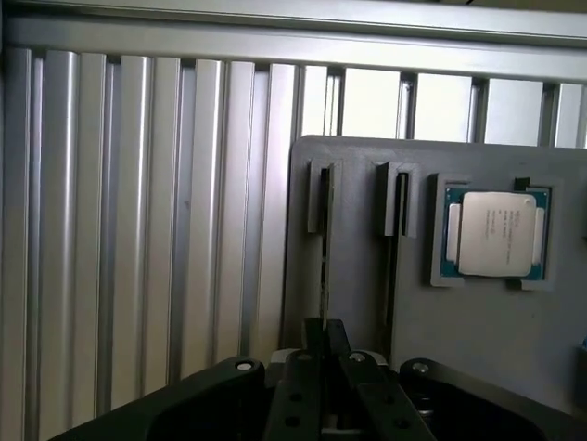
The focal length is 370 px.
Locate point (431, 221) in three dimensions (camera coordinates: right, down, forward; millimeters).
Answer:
(71, 1, 187)

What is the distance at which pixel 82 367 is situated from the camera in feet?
0.662

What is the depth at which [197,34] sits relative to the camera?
0.197 meters

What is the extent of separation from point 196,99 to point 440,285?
0.162 meters

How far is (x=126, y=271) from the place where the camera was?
20.1 centimetres

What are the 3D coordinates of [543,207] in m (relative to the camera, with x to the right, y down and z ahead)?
(0.127, -0.007, 0.183)

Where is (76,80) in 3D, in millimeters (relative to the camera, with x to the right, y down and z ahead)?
(-118, -76, 197)

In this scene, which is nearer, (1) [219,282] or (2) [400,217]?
(2) [400,217]

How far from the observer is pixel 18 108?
0.196 metres

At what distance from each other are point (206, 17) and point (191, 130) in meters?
0.061

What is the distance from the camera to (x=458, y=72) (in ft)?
0.653

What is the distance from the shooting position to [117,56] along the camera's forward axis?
0.648 feet

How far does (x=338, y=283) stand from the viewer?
0.639ft

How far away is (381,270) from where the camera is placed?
195 mm

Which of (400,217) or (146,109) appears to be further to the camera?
(146,109)

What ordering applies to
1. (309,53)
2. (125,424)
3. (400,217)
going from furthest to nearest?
(309,53), (400,217), (125,424)

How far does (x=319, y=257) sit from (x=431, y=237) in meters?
0.059

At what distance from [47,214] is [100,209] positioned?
0.029 metres

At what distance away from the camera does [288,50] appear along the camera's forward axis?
7.76 inches

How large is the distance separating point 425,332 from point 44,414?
0.218 m

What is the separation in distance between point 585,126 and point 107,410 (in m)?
0.314

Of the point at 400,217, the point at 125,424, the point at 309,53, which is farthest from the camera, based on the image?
the point at 309,53
